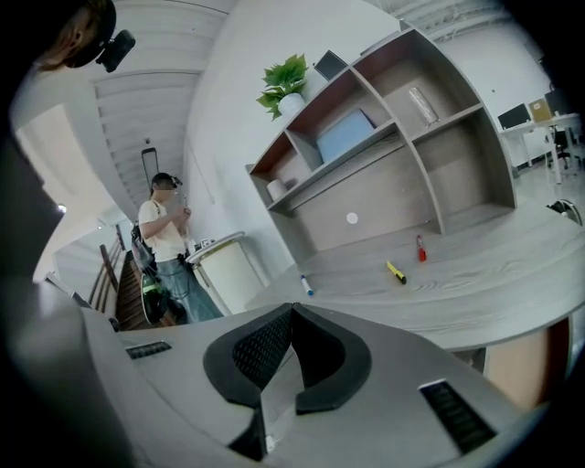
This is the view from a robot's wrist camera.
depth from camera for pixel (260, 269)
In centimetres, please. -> Maybe 134.3 centimetres.
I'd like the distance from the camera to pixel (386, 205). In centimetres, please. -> Roughly 46.1 centimetres.
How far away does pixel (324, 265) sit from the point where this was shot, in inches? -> Close to 21.7 inches.
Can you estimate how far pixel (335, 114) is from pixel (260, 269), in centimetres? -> About 132.2 centimetres.
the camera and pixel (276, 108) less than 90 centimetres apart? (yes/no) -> Yes
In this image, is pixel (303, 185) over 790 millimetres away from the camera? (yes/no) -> No
